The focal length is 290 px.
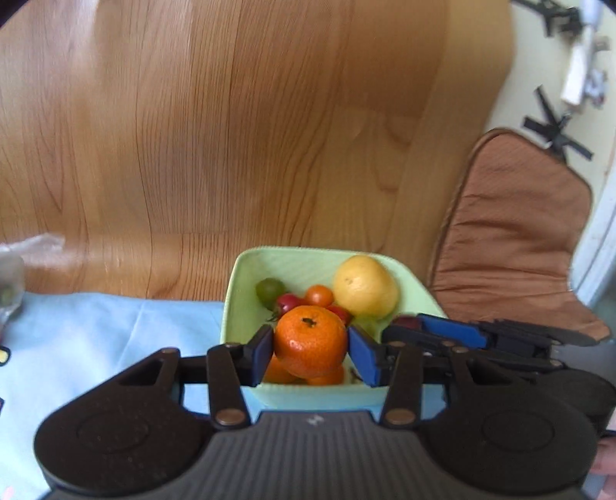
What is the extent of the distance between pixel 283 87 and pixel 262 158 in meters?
0.070

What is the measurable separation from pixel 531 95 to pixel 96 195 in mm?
529

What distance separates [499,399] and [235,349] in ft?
0.291

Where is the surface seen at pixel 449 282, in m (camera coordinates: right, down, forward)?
(0.171, 0.024, 0.337)

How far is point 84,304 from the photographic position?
8.76 inches

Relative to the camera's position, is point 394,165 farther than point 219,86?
Yes

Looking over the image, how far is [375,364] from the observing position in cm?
10.0

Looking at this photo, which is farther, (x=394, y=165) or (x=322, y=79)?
(x=394, y=165)

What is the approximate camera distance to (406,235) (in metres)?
0.330

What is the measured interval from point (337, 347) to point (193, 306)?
18.1cm

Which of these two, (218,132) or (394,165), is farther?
(394,165)

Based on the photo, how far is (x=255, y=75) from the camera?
0.638ft

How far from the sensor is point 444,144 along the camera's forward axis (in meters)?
0.263

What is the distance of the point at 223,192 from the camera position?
0.264 metres

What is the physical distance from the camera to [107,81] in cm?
16.8

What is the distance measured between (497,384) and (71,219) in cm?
38.9

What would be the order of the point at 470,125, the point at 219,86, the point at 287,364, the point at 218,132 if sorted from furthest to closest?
the point at 470,125
the point at 218,132
the point at 219,86
the point at 287,364

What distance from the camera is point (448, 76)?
0.679ft

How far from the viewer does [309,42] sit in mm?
181

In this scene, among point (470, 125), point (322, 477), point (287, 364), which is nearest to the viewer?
point (322, 477)

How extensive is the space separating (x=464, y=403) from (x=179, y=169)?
0.897ft

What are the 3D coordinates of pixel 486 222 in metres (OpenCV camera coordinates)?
(0.216, -0.052, 0.312)

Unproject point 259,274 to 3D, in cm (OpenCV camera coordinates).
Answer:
(-5.5, 1.1, 27.9)
